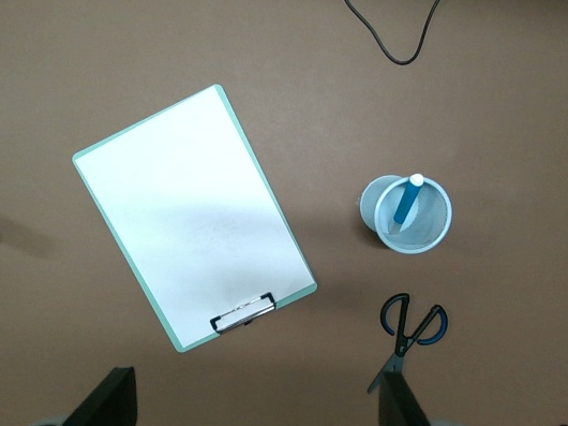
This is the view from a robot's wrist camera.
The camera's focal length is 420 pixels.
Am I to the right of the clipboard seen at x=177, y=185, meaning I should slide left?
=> yes
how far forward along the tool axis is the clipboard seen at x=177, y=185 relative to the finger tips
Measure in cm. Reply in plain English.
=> Approx. 40.6cm.
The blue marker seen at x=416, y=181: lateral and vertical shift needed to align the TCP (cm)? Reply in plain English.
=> You'd go 15.2cm to the right and 7.8cm up.
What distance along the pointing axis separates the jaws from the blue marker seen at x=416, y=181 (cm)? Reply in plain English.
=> About 29.4cm, forward only.
